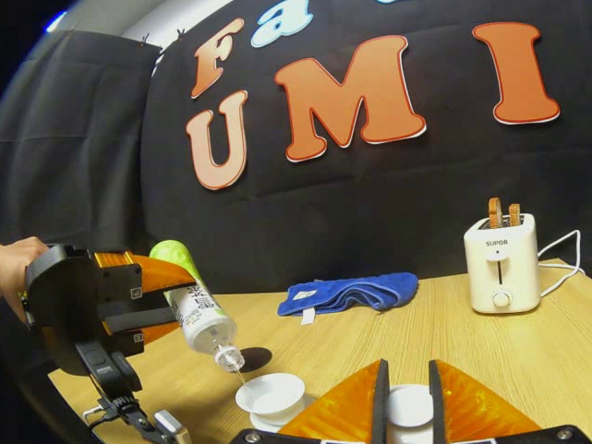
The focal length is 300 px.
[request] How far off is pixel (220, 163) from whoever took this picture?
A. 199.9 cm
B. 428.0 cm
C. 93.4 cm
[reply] C
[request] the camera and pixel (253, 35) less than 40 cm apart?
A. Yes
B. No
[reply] B
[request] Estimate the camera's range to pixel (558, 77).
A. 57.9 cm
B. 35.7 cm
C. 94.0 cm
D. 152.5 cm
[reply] B
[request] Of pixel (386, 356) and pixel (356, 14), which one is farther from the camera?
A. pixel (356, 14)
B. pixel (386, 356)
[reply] A
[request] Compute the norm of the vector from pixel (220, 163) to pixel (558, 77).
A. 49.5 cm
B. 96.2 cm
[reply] B
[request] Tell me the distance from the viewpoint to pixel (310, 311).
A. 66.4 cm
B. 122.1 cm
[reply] A
